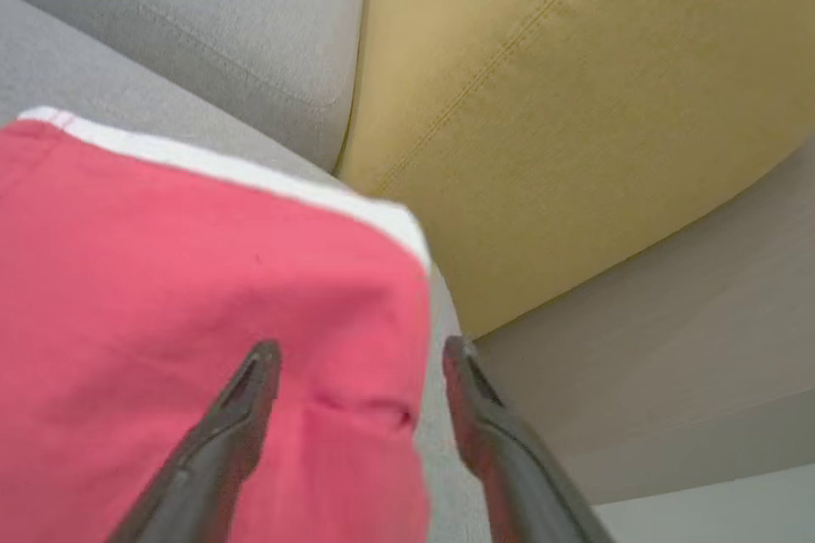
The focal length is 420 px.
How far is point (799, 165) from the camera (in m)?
0.36
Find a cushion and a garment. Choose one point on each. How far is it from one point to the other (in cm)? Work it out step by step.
Cushion: pixel (578, 105), depth ≈ 31.9 cm
Garment: pixel (41, 316), depth ≈ 16.3 cm
Difference in the image plane ≈ 33.8 cm
Depth difference = 31.9 − 16.3 = 15.6 cm
Total distance = √(difference in the image plane² + depth difference²) = √(33.8² + 15.6²) = 37.2 cm
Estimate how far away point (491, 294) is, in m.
0.51
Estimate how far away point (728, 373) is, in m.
0.36
